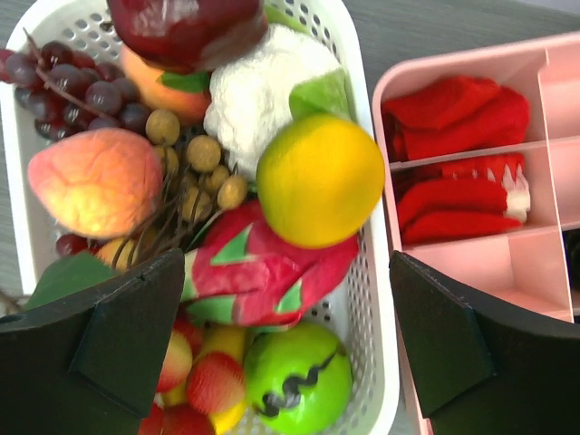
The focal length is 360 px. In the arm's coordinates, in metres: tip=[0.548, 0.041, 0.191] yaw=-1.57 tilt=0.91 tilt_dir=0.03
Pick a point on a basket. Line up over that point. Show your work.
Basket: pixel (372, 299)
Where the gripper would land: (290, 249)
Gap right in the image ≈ 0.056 m
Gap up in the image ≈ -0.034 m
Image right, in the arm's axes = (cos(yaw), sin(yaw)) = (cos(-1.57), sin(-1.57)) = (0.001, -1.000)
Image up, in the arm's axes = (-sin(yaw), cos(yaw)) = (1.000, 0.001)
Move = gap right × image right + gap up × image up = 0.056 × (0.001, -1.000) + (-0.034) × (1.000, 0.001) = (-0.034, -0.056) m
Goal = tip + move = (0.548, 0.041) + (-0.034, -0.056) = (0.514, -0.015) m
Distance to move = √((-0.034)² + (-0.056)²) = 0.066 m
Lined up before the move (within 0.02 m)? 0.066 ≥ 0.02, so no
